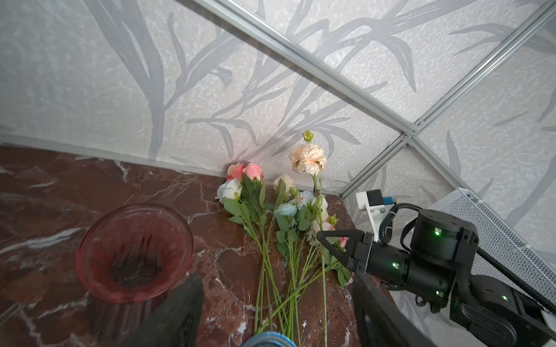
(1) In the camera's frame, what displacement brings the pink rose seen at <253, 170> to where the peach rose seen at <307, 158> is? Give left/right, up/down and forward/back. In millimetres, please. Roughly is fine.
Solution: Right 147 mm, up 28 mm and back 68 mm.
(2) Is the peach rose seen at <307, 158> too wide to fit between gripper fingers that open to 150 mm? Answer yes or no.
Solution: No.
